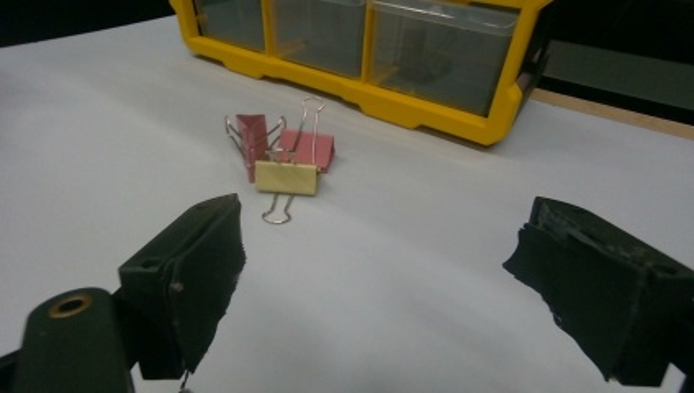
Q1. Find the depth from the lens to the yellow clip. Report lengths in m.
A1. 0.238 m.

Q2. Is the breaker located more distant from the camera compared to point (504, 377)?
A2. Not in frame.

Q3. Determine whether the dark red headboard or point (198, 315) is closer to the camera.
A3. Can't see any dark red headboard.

